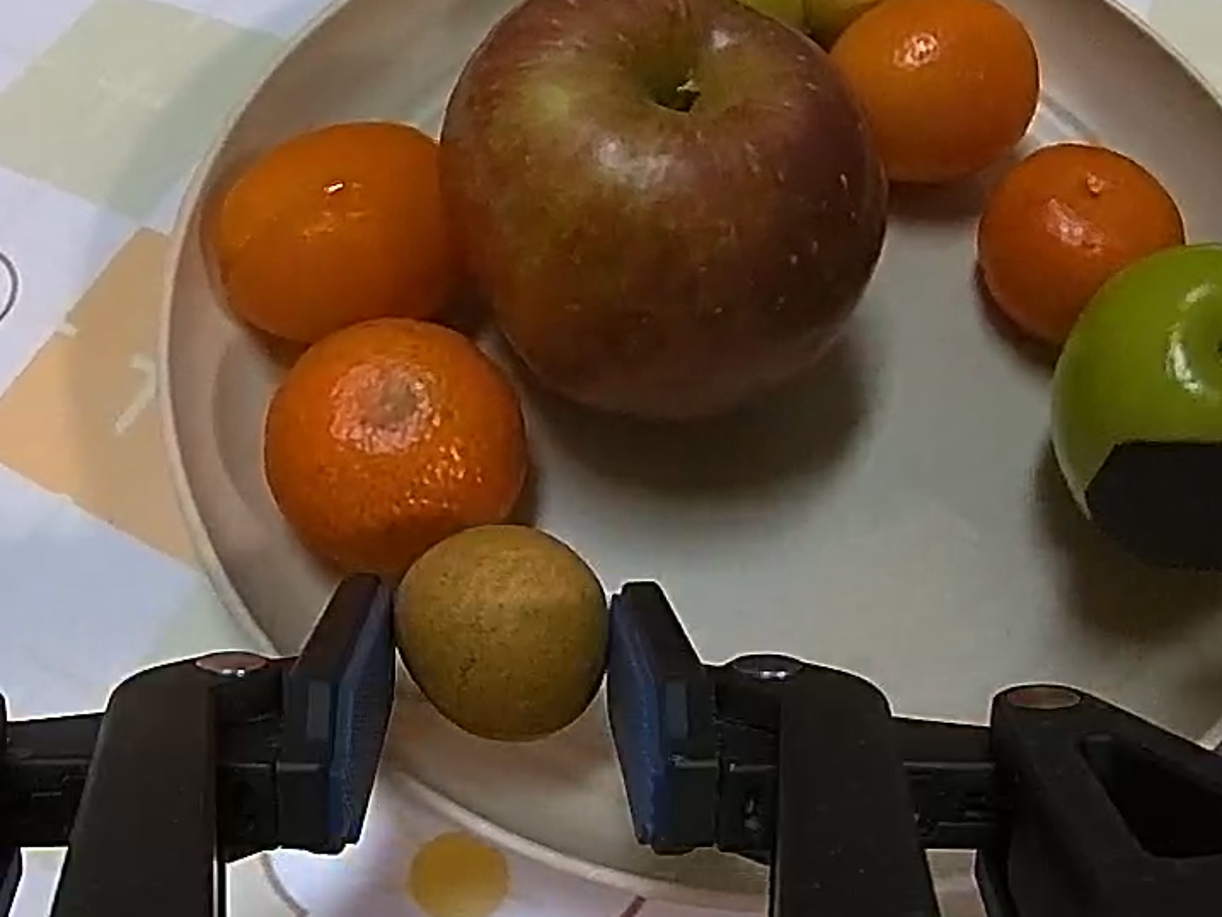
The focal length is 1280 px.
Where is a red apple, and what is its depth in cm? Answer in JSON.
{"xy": [665, 191], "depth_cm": 16.3}
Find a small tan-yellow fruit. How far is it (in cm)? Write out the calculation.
Pixel: (495, 605)
Endpoints: (501, 525), (501, 738)
Span in pixels = 738 - 525 = 213 px
Real span ~ 2.5 cm
Distance = focal length * real span / span in pixels = 1280 * 2.5 / 213 = 15.0 cm
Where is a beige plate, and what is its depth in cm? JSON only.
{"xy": [881, 522], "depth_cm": 19.5}
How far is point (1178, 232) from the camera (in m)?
0.196
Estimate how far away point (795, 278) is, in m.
0.167
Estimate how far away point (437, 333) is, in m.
0.185
